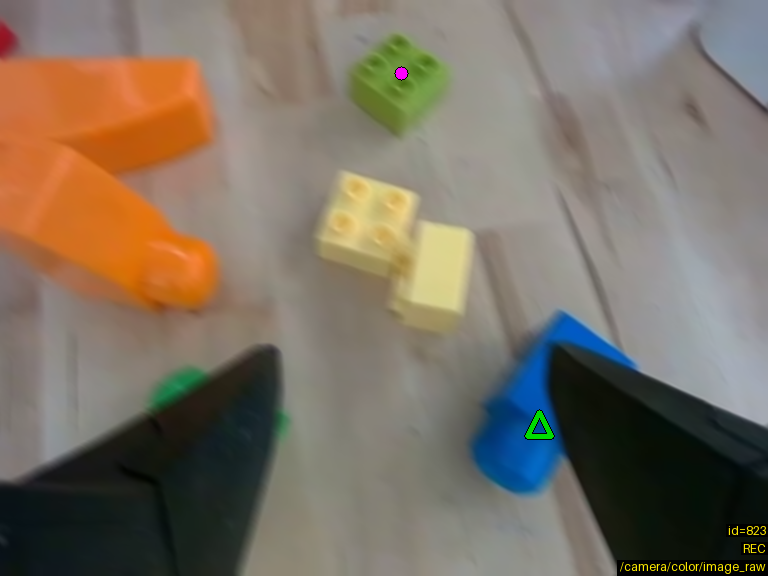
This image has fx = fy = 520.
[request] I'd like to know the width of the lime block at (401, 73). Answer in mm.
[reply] ~37 mm.
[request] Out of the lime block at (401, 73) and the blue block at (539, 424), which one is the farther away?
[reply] The lime block.
